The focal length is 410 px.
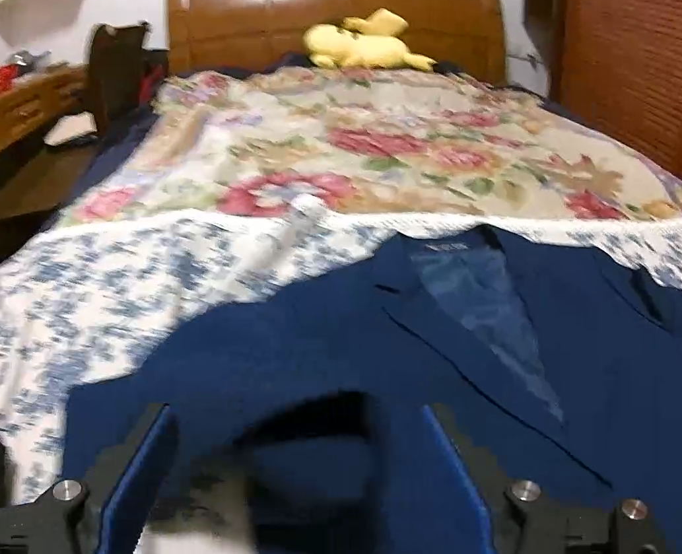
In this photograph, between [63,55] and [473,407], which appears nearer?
[473,407]

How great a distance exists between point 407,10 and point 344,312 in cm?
153.9

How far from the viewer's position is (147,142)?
0.839 metres

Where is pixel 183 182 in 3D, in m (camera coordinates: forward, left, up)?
(0.639, 0.260, 0.163)

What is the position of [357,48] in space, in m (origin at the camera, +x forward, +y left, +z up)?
(1.281, -0.076, 0.806)

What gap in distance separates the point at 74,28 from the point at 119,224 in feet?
4.888

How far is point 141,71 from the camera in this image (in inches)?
43.53

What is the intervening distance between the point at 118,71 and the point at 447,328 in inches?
42.81

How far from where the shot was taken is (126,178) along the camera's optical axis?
0.673m

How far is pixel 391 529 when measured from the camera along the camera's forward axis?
0.196 m

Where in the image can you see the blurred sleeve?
(307,458)

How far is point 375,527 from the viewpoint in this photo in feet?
0.646

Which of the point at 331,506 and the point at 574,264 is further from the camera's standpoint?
the point at 574,264

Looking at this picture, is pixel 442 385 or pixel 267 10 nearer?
pixel 442 385

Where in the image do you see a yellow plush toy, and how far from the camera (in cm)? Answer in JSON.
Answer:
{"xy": [366, 42], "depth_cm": 129.2}

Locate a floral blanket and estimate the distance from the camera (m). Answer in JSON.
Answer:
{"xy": [373, 141], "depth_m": 0.823}

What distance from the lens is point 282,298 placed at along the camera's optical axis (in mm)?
352

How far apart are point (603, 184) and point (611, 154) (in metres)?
0.152

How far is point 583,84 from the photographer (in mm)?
1169

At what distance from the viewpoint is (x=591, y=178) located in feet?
2.316
